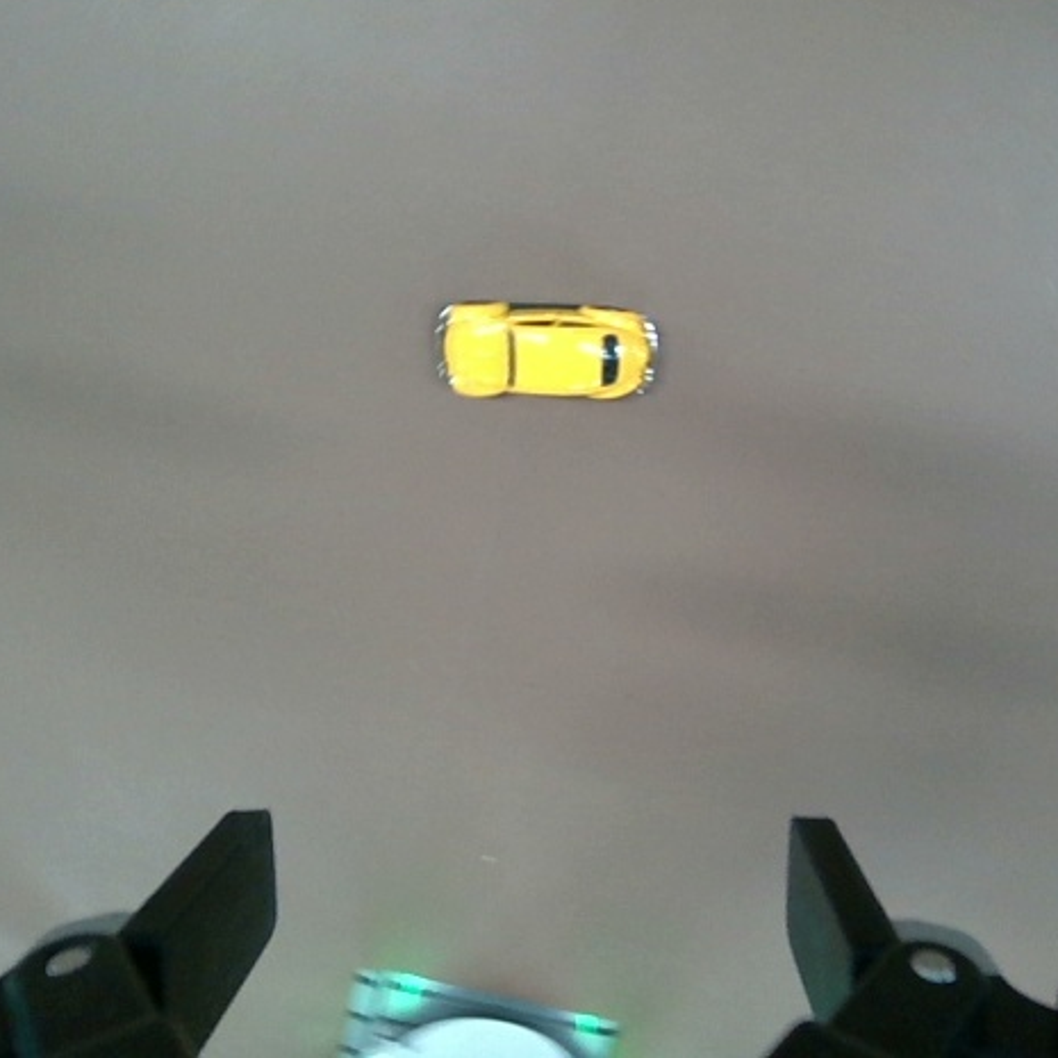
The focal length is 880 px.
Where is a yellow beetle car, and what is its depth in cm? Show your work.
Position in the image: (558, 351)
Endpoints: (437, 349), (655, 353)
Apparent size = √((655 − 437)² + (353 − 349)²) = 218 px
Physical size ≈ 11.2 cm
Depth = focal length × physical size ÷ apparent size = 880 × 11.2 ÷ 218 = 45.2 cm
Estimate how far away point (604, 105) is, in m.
0.426
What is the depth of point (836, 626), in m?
0.524
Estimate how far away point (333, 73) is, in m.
0.424
